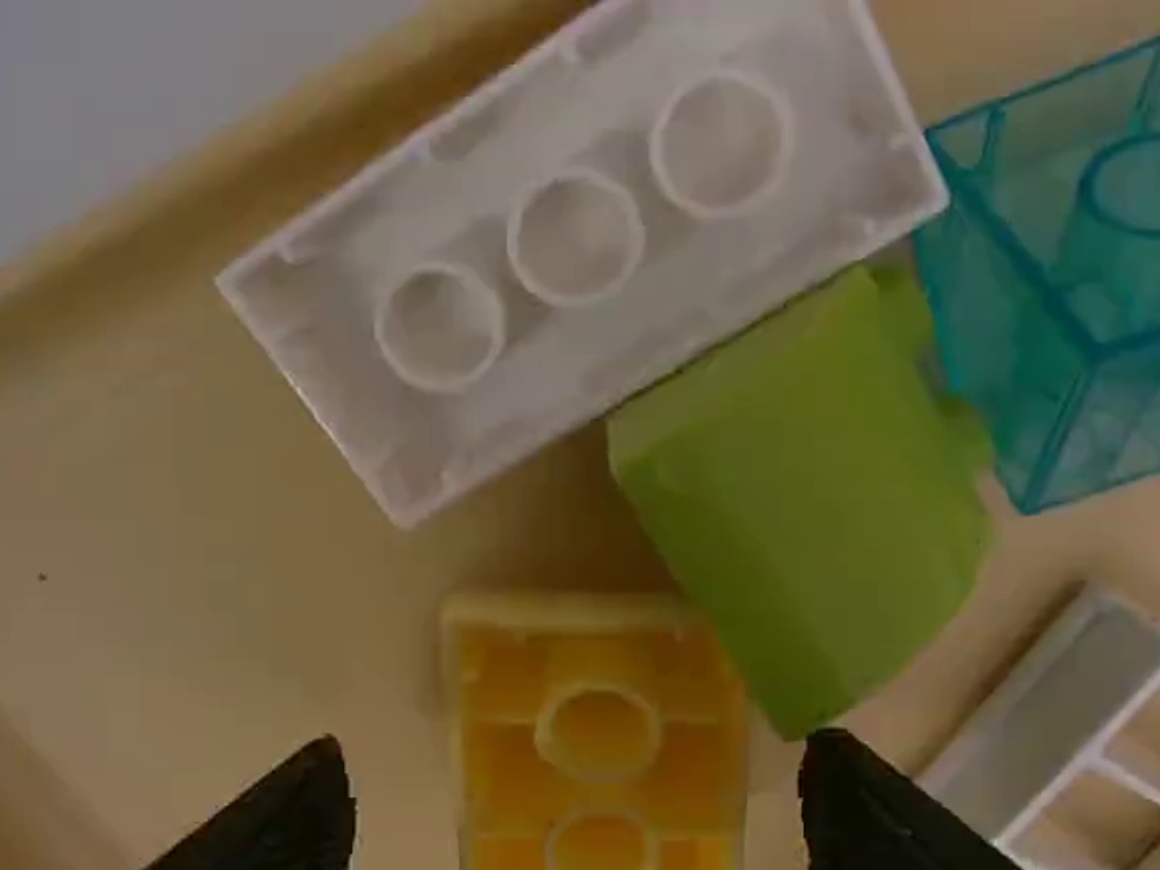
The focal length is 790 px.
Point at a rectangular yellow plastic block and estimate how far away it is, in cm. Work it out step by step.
Position in the image: (601, 806)
Edge pixels: (460, 778), (746, 778)
Size in the image = 746 - 460 = 286 px
True size ≈ 3.3 cm
Distance from the camera = focal length × true size / size in the image = 790 × 3.3 / 286 = 9.1 cm
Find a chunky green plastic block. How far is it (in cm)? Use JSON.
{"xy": [822, 514], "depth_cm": 7.2}
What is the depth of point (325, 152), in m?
0.085
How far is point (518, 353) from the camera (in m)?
0.081
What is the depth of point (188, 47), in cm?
8.4
